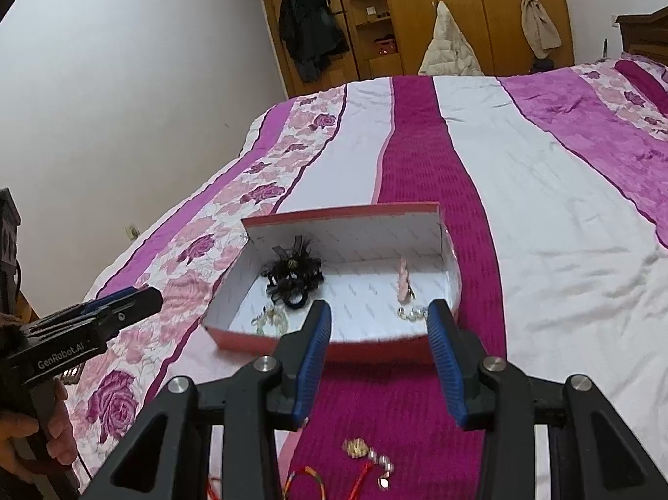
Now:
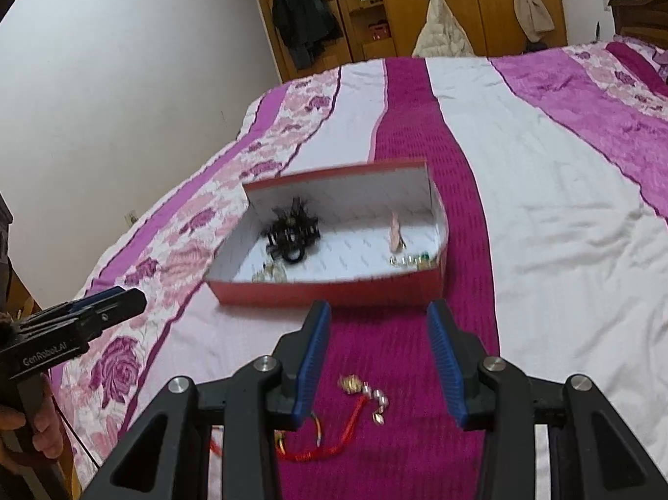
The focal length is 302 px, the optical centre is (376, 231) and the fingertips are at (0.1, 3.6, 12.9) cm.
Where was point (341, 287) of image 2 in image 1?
[347, 347]
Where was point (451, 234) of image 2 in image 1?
[463, 283]
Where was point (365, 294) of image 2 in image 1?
[372, 352]
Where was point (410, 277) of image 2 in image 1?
[420, 340]
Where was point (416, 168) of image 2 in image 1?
[427, 212]
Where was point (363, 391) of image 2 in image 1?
[368, 456]
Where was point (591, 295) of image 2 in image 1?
[605, 354]
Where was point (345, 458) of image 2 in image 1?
out of view
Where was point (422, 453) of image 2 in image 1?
out of view
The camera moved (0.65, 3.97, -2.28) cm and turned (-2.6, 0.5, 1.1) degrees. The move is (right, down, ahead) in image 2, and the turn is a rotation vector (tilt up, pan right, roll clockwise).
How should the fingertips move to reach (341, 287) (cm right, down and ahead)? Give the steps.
Same point in image 1: (347, 347)
Lens distortion: too large to triangulate
Estimated depth: about 28.3 cm
Right of the camera: about -3.3 cm
Down from the camera: about 5.4 cm
From the fingertips = (right, down, depth) - fingertips = (-3.3, 5.4, 28.3) - (0.1, 3.6, 12.9) = (-3.4, 1.8, 15.4) cm
Between the fingers? no
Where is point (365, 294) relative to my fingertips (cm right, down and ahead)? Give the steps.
Same point in image 1: (372, 352)
Lens distortion: too large to triangulate
Estimated depth: about 28.8 cm
Right of the camera: about -1.1 cm
Down from the camera: about 6.2 cm
From the fingertips = (right, down, depth) - fingertips = (-1.1, 6.2, 28.8) - (0.1, 3.6, 12.9) = (-1.2, 2.6, 15.9) cm
Between the fingers? no
